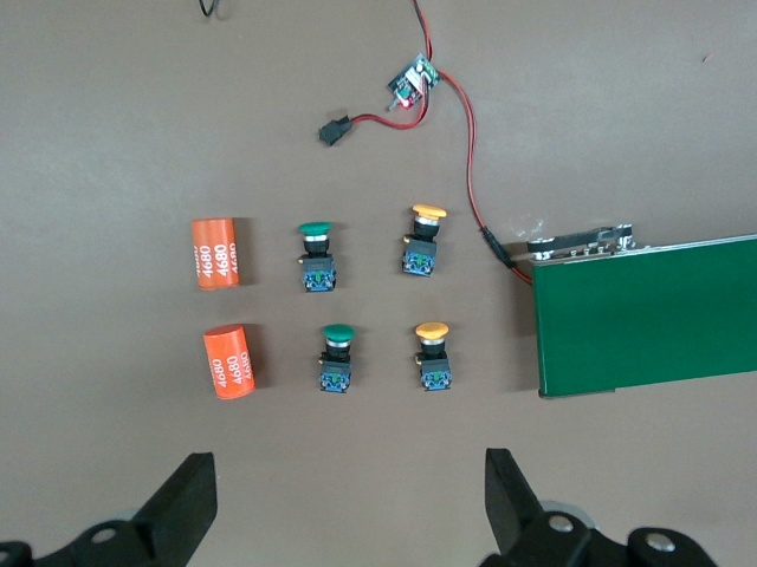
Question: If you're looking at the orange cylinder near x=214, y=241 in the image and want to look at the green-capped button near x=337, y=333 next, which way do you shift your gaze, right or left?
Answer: right

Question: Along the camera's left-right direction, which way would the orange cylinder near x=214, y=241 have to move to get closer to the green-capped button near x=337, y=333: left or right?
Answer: right

